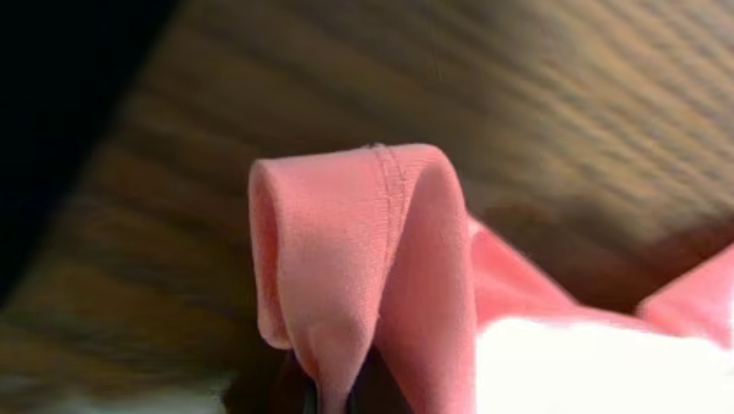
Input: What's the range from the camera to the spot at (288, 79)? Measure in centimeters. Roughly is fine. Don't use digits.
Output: nine centimetres
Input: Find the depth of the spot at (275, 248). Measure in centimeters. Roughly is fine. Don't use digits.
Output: ten centimetres
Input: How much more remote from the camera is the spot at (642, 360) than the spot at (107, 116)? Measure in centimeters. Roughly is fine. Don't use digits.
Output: five centimetres
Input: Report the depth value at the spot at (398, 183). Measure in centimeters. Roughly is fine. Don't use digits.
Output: ten centimetres
